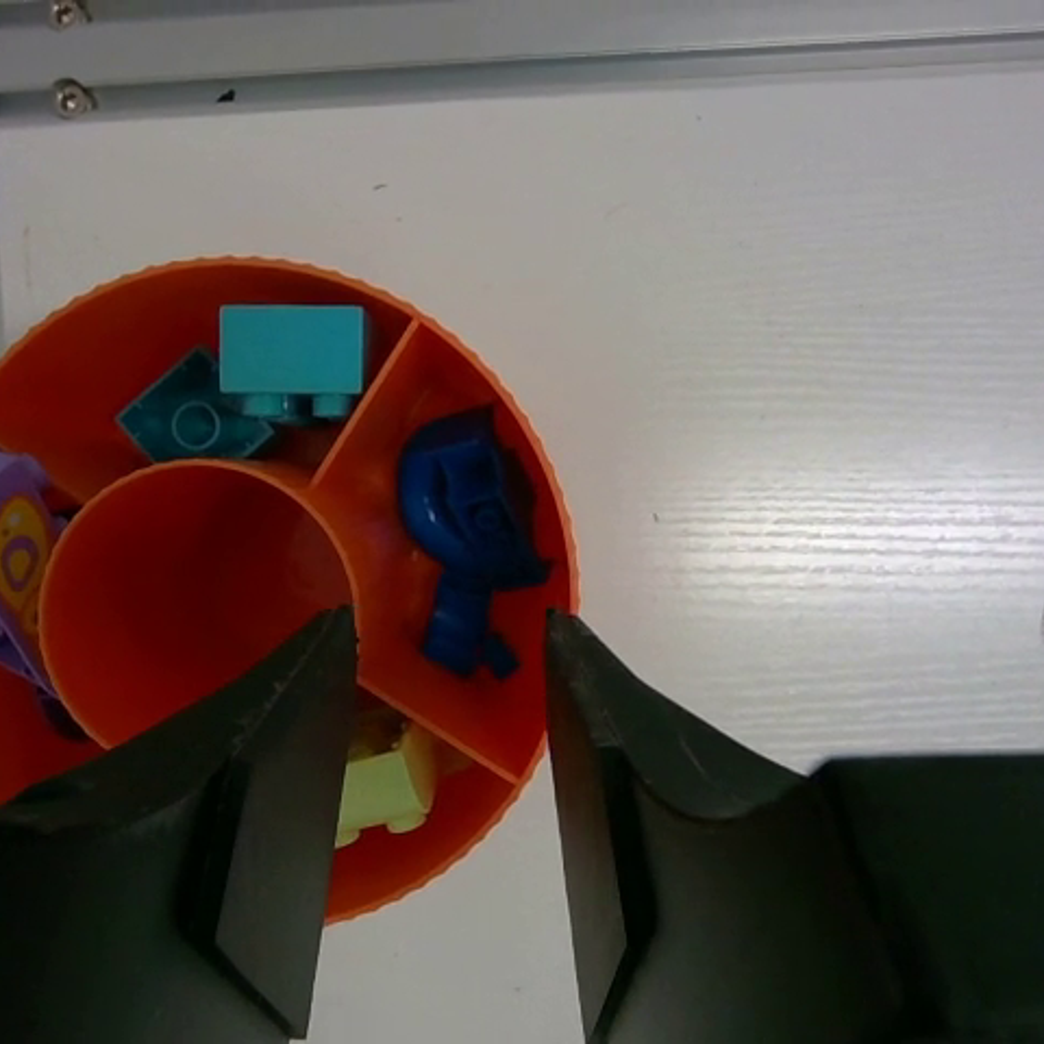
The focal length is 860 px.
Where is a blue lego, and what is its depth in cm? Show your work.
Pixel: (294, 359)
Edge pixels: (220, 364), (366, 364)
Size in pixels = 366 - 220 = 146 px
Physical size ≈ 3.2 cm
Distance = focal length · physical size / size in pixels = 860 · 3.2 / 146 = 18.8 cm
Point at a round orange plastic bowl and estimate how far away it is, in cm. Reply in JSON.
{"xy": [188, 564], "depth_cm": 22.0}
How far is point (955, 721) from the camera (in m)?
0.28
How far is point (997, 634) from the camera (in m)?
0.27
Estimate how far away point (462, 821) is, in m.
0.19
